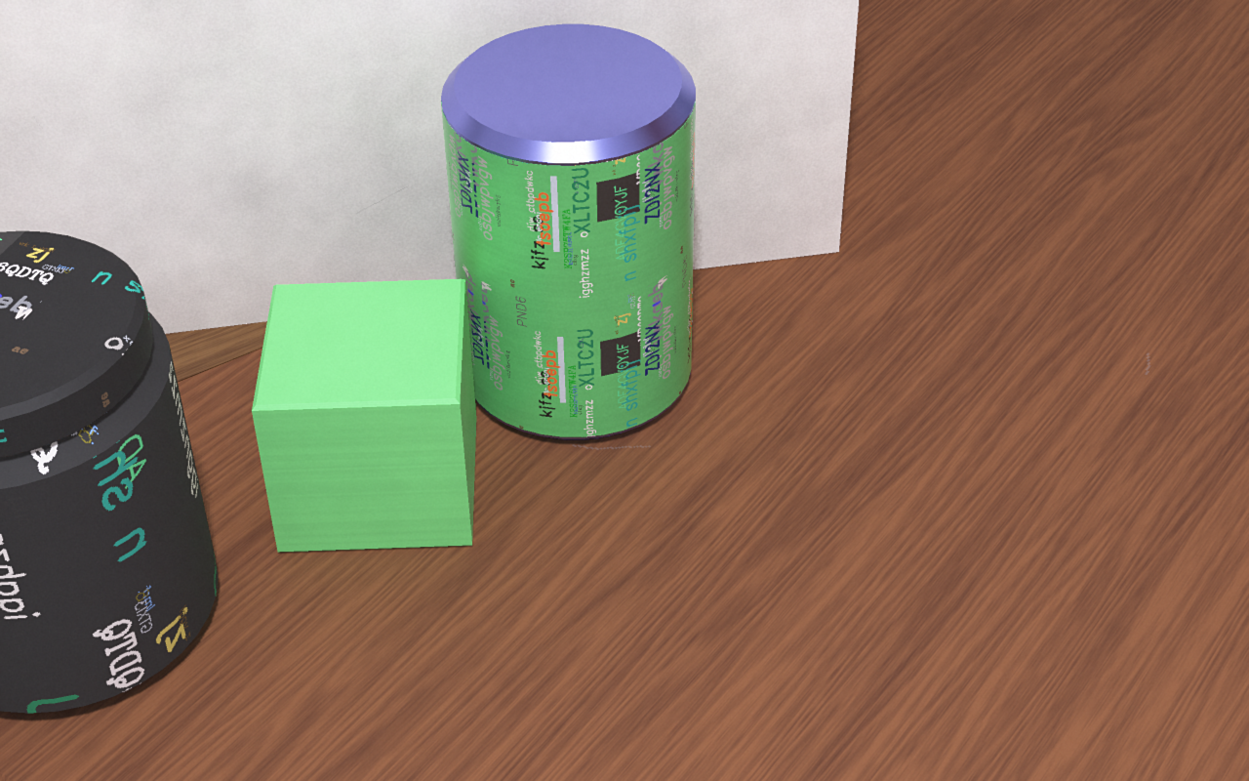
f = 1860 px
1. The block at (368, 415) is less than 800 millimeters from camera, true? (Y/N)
Y
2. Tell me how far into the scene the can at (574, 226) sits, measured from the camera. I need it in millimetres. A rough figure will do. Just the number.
526
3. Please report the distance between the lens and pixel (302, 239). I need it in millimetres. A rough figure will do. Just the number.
613
